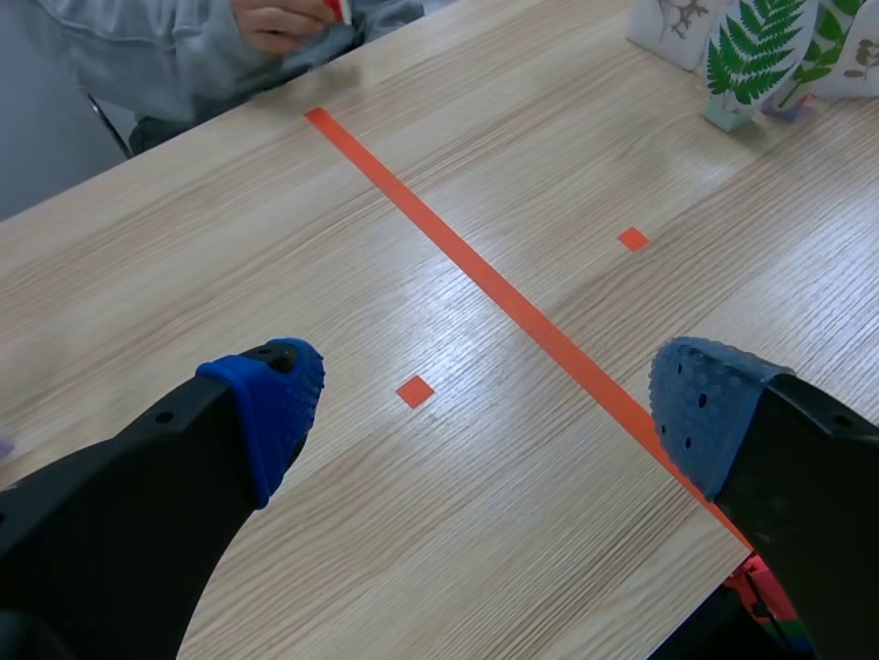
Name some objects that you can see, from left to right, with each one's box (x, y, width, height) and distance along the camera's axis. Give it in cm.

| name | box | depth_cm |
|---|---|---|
| orange tape strip | [306, 109, 444, 438] | 36.7 |
| orange tape square | [397, 375, 37, 33] | 37.9 |
| orange tape square | [618, 227, 32, 25] | 43.6 |
| light green block | [705, 98, 46, 34] | 48.9 |
| white card with leaf | [706, 0, 111, 114] | 44.5 |
| white card with leaf | [768, 0, 96, 110] | 45.7 |

